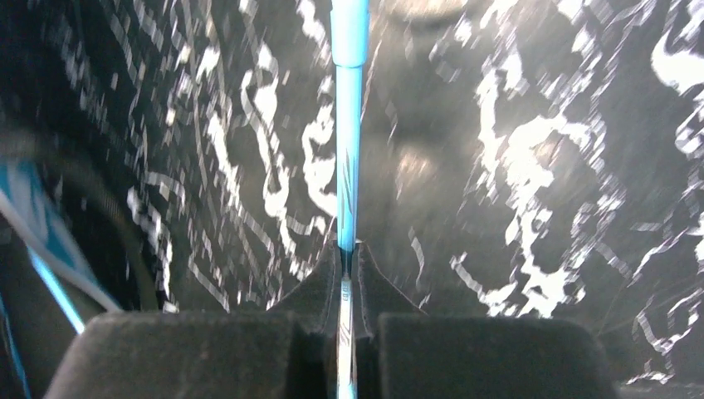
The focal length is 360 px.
For the surface at <183, 189> versus the surface at <163, 59>, the deeper object is the surface at <183, 189>.
The depth of the surface at <29, 167> is 31 cm.
From the lens, the surface at <677, 177> is about 21 cm away.
